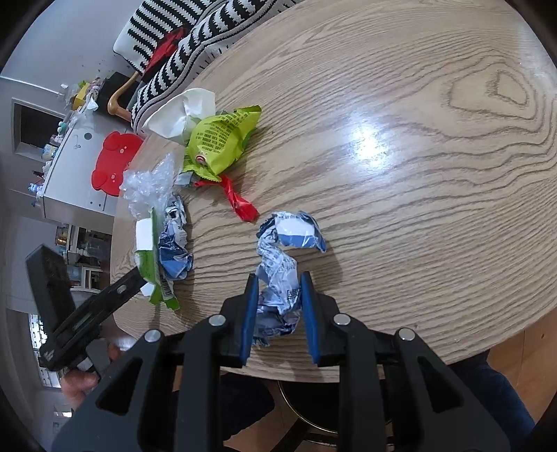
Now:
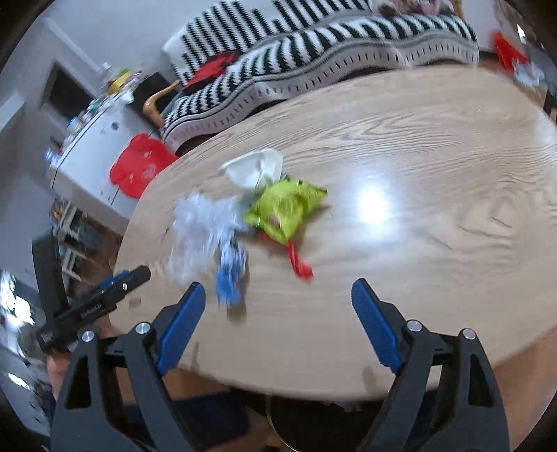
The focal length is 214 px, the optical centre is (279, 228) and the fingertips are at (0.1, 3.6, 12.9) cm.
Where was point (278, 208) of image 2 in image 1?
[203, 145]
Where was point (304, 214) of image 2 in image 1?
[241, 142]
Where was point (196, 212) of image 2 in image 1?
[138, 187]
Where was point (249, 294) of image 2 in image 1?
[196, 259]
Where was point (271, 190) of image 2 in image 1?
[196, 129]
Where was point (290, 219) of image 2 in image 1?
[218, 153]
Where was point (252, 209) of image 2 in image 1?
[186, 157]
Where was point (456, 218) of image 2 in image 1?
[441, 96]
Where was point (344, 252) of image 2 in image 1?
[291, 173]
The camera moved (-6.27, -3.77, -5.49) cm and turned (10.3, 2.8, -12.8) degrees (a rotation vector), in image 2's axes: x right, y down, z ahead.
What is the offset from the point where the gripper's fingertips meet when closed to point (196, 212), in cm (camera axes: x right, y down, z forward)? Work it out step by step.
Match in image 1: (138, 187)
Lens distortion: too large to triangulate
Depth ~ 29.5 cm
Right of the camera ~ -12.0 cm
Down from the camera ~ -2.3 cm
Offset = (right, down, depth) - fingertips = (-12.0, -2.3, 29.5) - (0.1, 3.6, 12.9) = (-12.1, -5.9, 16.6) cm
Would the fingertips close on that exact spot? no
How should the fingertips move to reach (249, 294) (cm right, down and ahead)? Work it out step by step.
Match in image 1: (196, 259)
Lens distortion: small
With the camera's turn undone = (196, 259) rotated by (-10.3, -2.8, 12.8) degrees = (171, 279)
Disparity in x = 171 - 249 = -78 px
Pixels from centre = 171 - 279 = -108 px
Depth = (focal length * move right - pixels from centre * move ahead) / disparity = (214 * (-6.27) - (-108) * (-5.49)) / (-78) = (-1341.78 - 592.92) / (-78) = -1934.7 / (-78) = 24.8 cm
Right of the camera ~ -3.6 cm
Down from the camera ~ 8.0 cm
Offset = (right, down, depth) - fingertips = (-3.6, 8.0, 24.8) - (0.1, 3.6, 12.9) = (-3.7, 4.4, 11.9) cm
Would the fingertips close on that exact spot? no
